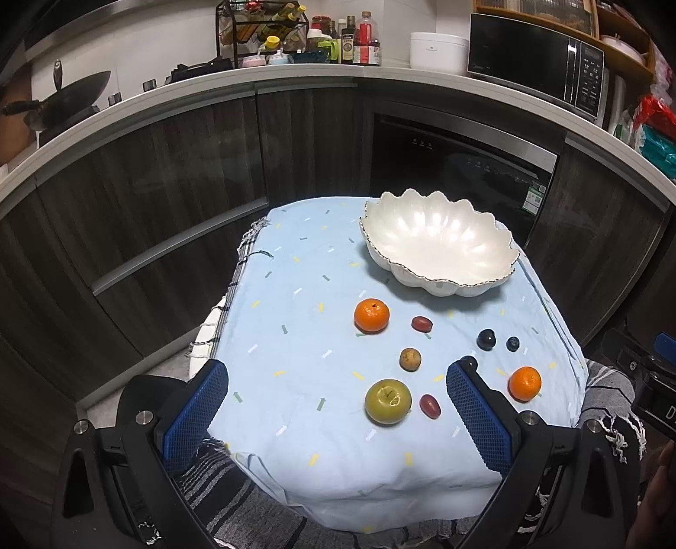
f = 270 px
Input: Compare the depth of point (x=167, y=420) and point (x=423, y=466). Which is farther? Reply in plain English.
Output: Depth comparison of point (x=167, y=420) and point (x=423, y=466): the farther is point (x=423, y=466).
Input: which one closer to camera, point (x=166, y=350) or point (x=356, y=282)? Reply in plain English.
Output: Out of point (x=166, y=350) and point (x=356, y=282), closest to the camera is point (x=356, y=282).
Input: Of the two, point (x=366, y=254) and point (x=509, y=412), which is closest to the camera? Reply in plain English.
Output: Comparing point (x=366, y=254) with point (x=509, y=412), the nearer to the camera is point (x=509, y=412).
